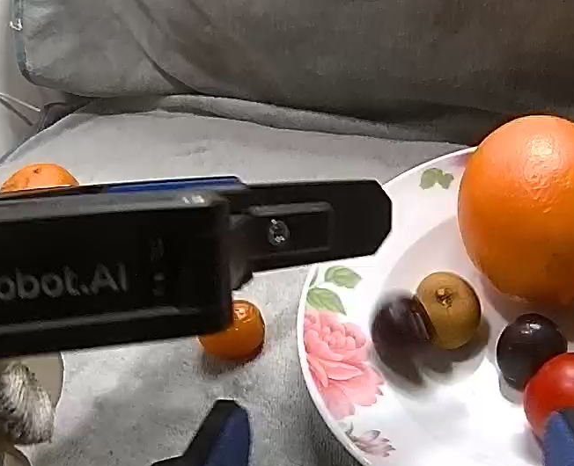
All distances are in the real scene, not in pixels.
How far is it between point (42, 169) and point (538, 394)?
1.008 feet

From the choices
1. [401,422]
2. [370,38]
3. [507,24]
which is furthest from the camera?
[370,38]

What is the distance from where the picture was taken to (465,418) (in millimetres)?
169

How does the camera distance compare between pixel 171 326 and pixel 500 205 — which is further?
pixel 500 205

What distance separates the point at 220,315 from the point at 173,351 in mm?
168

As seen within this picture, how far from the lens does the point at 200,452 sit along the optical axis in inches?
3.77

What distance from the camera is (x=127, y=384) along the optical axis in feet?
0.767

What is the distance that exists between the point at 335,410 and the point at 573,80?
0.643 feet

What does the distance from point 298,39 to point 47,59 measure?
0.269 m

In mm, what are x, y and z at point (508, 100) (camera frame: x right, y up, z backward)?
(114, 72, -263)

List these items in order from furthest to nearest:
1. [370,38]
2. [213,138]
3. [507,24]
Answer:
[213,138]
[370,38]
[507,24]

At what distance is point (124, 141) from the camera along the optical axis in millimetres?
427

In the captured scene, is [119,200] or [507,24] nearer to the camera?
[119,200]

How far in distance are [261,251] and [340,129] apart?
0.812 ft

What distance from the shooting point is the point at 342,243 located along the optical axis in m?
0.127

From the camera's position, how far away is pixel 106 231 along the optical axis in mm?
77

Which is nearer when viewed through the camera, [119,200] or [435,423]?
[119,200]

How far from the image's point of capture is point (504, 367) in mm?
172

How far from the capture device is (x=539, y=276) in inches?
6.58

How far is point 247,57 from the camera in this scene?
35.9 cm

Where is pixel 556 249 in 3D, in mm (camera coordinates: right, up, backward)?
(87, -4, -160)

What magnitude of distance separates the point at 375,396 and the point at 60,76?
424 mm

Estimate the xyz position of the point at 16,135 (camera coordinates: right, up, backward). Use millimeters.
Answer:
(-288, 104, -514)
